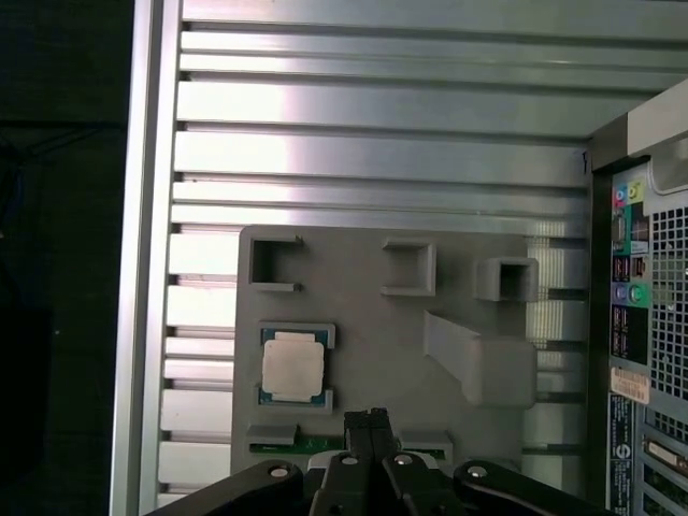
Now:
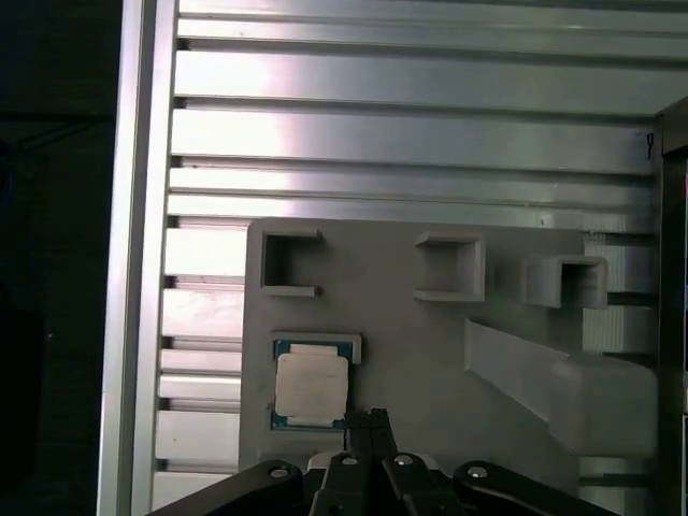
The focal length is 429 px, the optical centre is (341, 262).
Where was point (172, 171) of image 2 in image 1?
[175, 185]
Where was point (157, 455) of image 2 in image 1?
[162, 427]
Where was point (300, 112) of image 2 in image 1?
[288, 134]
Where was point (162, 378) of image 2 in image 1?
[167, 362]
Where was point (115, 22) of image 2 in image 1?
[119, 32]
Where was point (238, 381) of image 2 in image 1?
[231, 364]
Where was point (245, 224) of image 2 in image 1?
[238, 230]
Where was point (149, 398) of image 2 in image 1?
[156, 378]
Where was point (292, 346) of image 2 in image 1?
[277, 334]
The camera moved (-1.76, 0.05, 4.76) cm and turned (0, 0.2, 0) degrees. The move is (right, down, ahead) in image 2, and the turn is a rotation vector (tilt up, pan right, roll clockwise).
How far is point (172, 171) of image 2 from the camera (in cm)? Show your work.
Same point in image 1: (175, 185)
Lens distortion: small
Without the rotation = (175, 185) rotated by (0, -0.2, 0) degrees = (173, 185)
Disparity in y = 185 - 171 = 14 px
Pixels from centre = 185 - 262 = -77 px
Depth = (focal length * move down - pixels from centre * move ahead) / disparity = (429 * 0.05 - (-77) * 4.76) / 14 = (21.45 - (-366.52)) / 14 = 387.97 / 14 = 27.7 cm
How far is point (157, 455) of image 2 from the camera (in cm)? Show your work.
Same point in image 1: (162, 427)
Lens distortion: small
Without the rotation = (162, 427) rotated by (0, -0.2, 0) degrees = (160, 427)
Disparity in y = 427 - 455 = -28 px
Pixels from centre = 427 - 262 = 165 px
Depth = (focal length * move down - pixels from centre * move ahead) / disparity = (429 * 0.05 - 165 * 4.76) / (-28) = (21.45 - 785.4) / (-28) = -763.95 / (-28) = 27.3 cm
